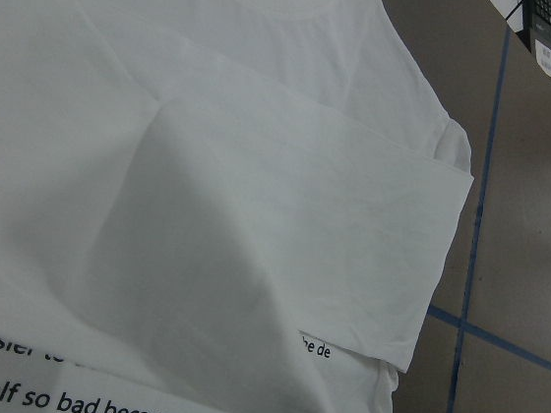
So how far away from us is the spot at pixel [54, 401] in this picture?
roughly 232mm
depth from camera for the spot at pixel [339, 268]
roughly 359mm
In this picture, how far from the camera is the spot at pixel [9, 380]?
roughly 222mm
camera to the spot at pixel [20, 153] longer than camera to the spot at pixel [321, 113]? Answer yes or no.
no
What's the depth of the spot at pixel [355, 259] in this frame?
roughly 371mm
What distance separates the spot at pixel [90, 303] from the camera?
roughly 234mm
